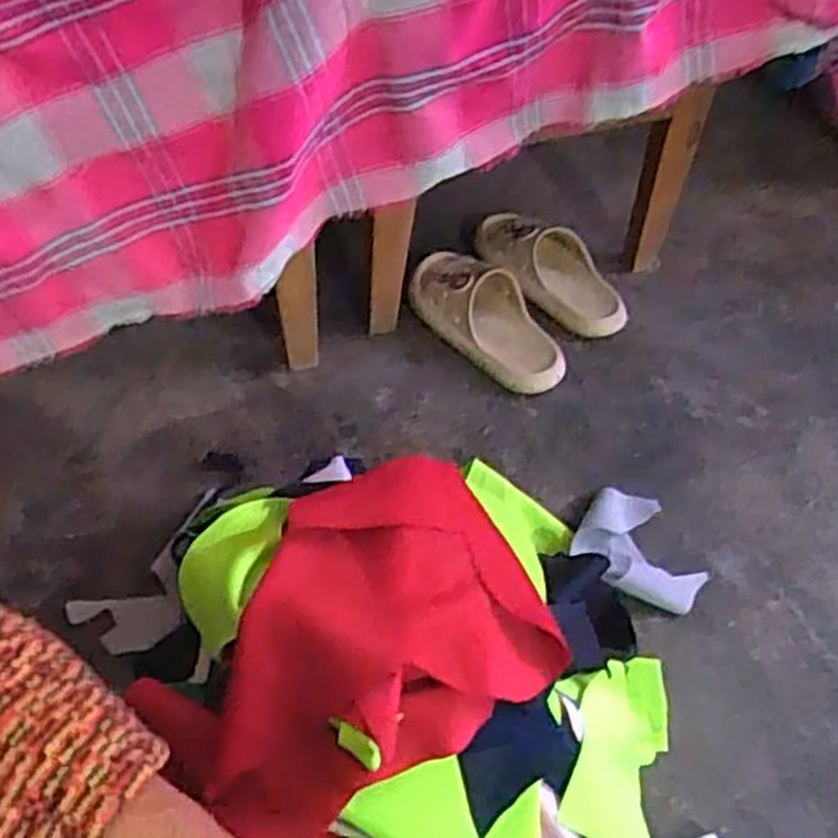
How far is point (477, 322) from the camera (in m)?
0.970
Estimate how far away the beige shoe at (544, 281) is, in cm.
108.0
